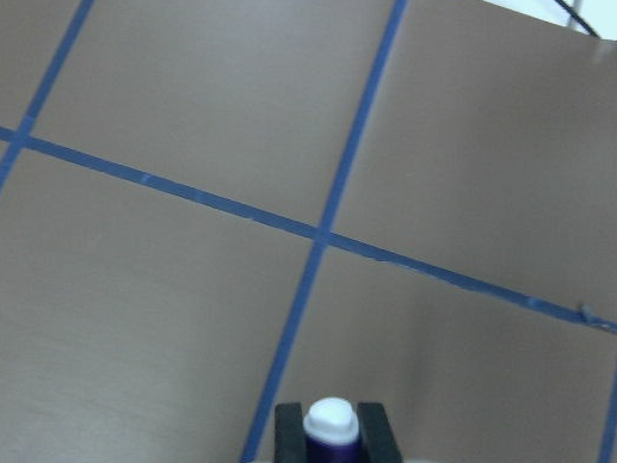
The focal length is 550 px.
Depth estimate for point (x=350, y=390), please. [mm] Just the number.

395

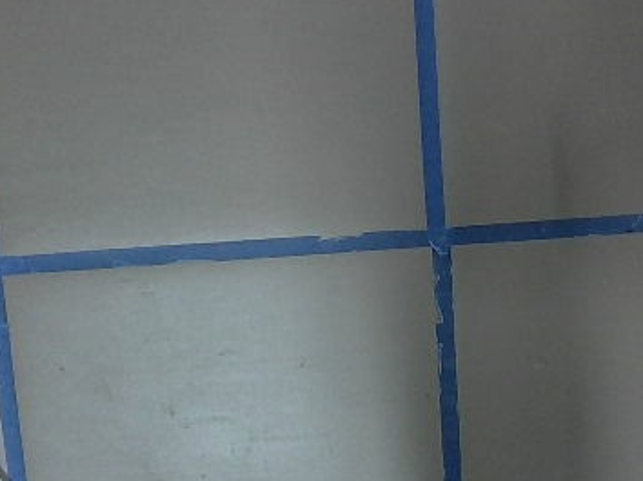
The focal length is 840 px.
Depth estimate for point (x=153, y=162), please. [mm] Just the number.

456

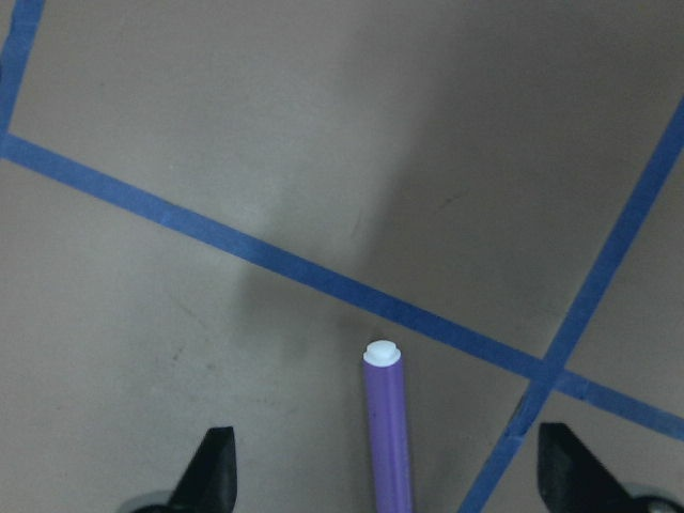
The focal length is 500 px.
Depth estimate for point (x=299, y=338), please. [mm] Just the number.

209

